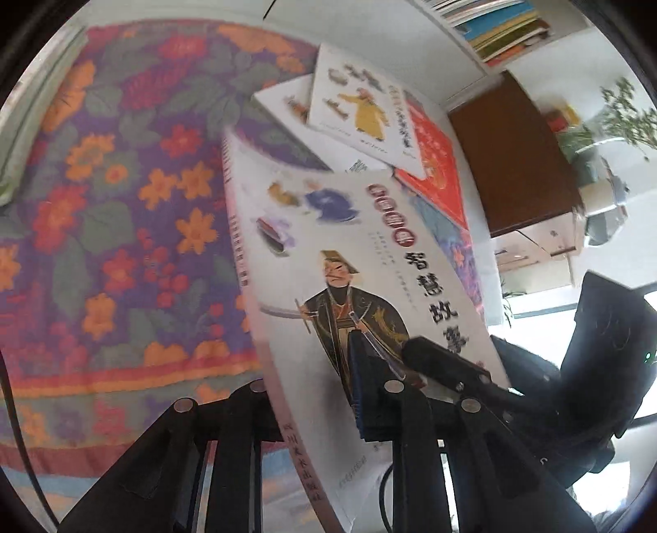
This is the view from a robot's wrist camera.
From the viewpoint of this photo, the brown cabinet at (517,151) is 38.1 cm away.
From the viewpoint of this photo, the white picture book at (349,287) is 15.4 cm away.
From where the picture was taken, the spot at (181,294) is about 14.2 cm away.
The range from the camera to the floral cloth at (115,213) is 12.2 cm.
